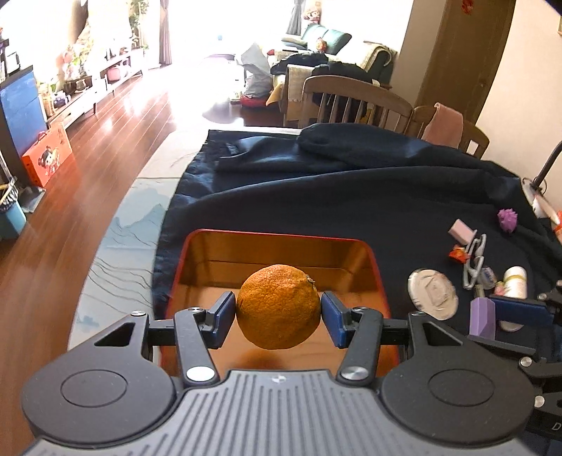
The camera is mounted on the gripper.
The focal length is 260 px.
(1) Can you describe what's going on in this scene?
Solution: A black gripper is in front of a table covered with a dark cloth, with an orange fruit between its fingers and a shallow open box behind it. Several small items are scattered on the right side of the table. Wooden chairs, a shiny brown floor and a bright living area can be seen beyond.
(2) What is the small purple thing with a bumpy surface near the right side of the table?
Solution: A spiky ball
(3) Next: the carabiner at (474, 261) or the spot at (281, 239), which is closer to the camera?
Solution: The spot at (281, 239)
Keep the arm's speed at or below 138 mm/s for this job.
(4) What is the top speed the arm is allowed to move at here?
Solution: The arm may move at up to 138 mm/s.
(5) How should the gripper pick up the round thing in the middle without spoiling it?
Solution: Gently, around its sides, without squeezing hard
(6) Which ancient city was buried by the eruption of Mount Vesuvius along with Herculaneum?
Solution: Pompeii
